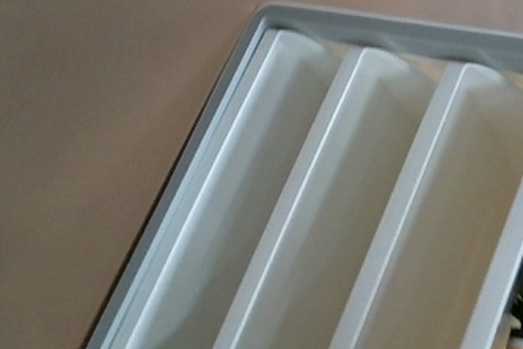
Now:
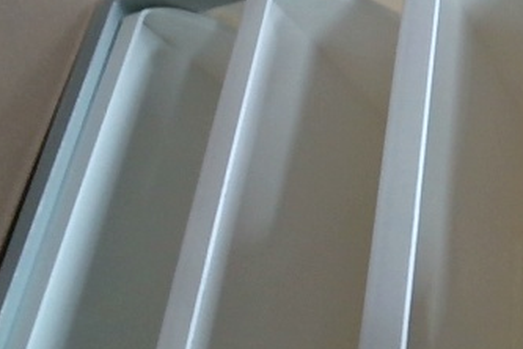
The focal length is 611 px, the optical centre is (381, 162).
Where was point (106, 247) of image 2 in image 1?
[232, 167]
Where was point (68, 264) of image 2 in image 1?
[212, 174]
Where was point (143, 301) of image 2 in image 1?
[244, 201]
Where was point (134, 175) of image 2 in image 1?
[254, 127]
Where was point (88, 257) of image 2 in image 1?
[222, 172]
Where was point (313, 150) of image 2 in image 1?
[362, 147]
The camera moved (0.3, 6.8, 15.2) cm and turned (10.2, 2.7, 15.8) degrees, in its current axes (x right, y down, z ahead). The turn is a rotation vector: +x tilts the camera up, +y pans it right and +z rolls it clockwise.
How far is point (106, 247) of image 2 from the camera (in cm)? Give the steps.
In image 1: (232, 167)
Lens distortion: small
Corrected for the turn = (232, 167) rotated by (-10.2, -2.7, -15.8) degrees = (220, 323)
Shift in x = 220 − 106 = 114 px
Pixels from centre = 220 − 381 = -161 px
Depth = (focal length × move right − pixels from centre × move ahead) ÷ shift = (611 × 0.3 − (-161) × 15.2) ÷ 114 = (183.3 − (-2447.2)) ÷ 114 = 2630.5 ÷ 114 = 23.1 cm
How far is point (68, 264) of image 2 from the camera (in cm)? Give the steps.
In image 1: (212, 174)
Lens distortion: small
Corrected for the turn = (212, 174) rotated by (-10.2, -2.7, -15.8) degrees = (201, 336)
Shift in x = 201 − 68 = 133 px
Pixels from centre = 201 − 381 = -180 px
Depth = (focal length × move right − pixels from centre × move ahead) ÷ shift = (611 × 0.3 − (-180) × 15.2) ÷ 133 = (183.3 − (-2736)) ÷ 133 = 2919.3 ÷ 133 = 21.9 cm
